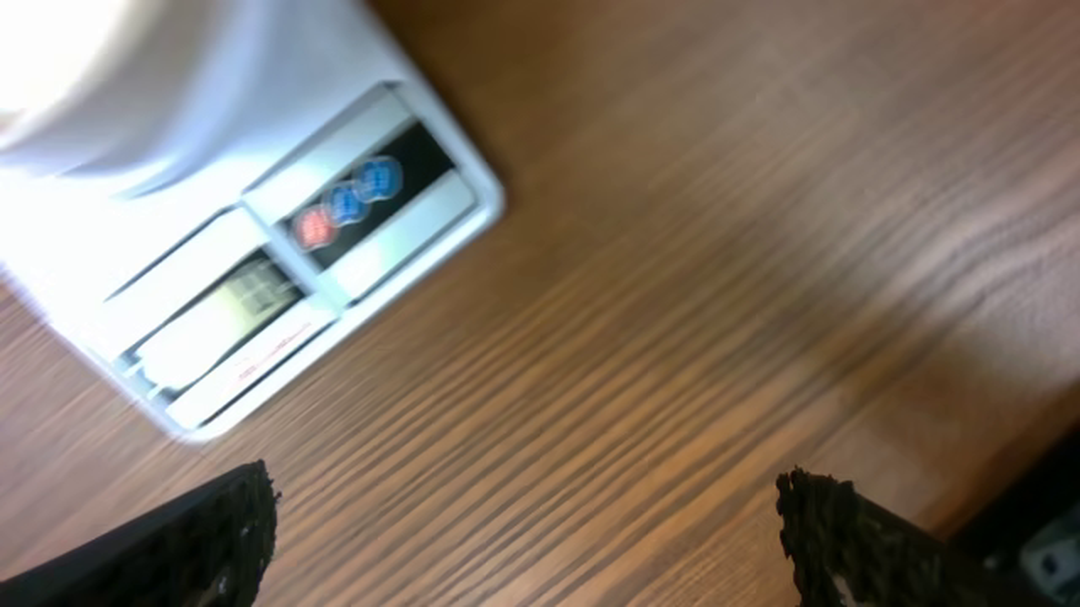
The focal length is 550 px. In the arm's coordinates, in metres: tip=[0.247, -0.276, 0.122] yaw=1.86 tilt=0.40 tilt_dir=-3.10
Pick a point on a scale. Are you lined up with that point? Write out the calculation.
Scale: at (211, 250)
Going straight down, the gripper lands at: (504, 363)
Error right in the picture ≈ -0.105 m
Error up in the picture ≈ 0.045 m
Picture right, in the arm's axes = (cos(yaw), sin(yaw)) = (cos(1.86), sin(1.86)) = (-0.285, 0.958)
Picture up, in the arm's axes = (-sin(yaw), cos(yaw)) = (-0.958, -0.285)
Move = error right * picture right + error up * picture up = -0.105 * (-0.285, 0.958) + 0.045 * (-0.958, -0.285) = (-0.013, -0.113) m
New position = tip + move = (0.247, -0.276) + (-0.013, -0.113) = (0.234, -0.389) m
Length of the move = sqrt((-0.013)^2 + (-0.113)^2) = 0.114 m
Lined up (within 0.02 m)? 0.114 >= 0.02, so no
